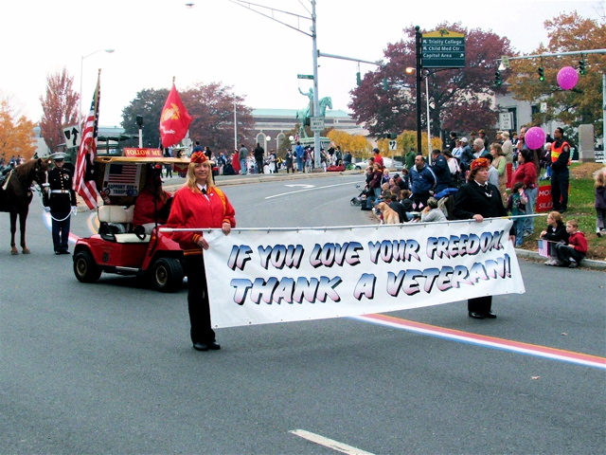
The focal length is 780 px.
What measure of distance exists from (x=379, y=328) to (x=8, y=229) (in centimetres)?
1511

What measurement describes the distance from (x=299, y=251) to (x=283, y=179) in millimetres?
32786

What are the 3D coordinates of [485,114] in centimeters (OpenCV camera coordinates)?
(1629, -1011, 6950)

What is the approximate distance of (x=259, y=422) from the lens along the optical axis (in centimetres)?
568

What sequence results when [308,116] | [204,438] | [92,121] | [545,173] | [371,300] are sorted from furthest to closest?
[308,116] → [545,173] → [92,121] → [371,300] → [204,438]

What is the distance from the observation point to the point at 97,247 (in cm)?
1234

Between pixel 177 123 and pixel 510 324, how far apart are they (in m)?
9.85

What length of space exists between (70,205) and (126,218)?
12.5ft

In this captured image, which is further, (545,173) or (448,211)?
(545,173)

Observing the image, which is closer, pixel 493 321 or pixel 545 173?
pixel 493 321

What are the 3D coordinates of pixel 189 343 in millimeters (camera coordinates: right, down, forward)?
(-1187, 1216, 8156)

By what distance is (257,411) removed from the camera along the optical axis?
591cm

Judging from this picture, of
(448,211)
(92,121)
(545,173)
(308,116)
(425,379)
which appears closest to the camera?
(425,379)

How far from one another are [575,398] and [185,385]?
3195 mm

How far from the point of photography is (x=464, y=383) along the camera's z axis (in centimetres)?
658

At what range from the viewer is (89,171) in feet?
39.7

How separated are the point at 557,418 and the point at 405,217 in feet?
36.5

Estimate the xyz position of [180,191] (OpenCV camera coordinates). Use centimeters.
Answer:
(-121, -36, 767)

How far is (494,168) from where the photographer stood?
53.4 feet

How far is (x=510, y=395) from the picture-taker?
20.4ft

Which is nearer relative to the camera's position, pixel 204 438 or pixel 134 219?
pixel 204 438

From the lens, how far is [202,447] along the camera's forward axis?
5195mm

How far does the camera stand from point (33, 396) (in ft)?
21.1
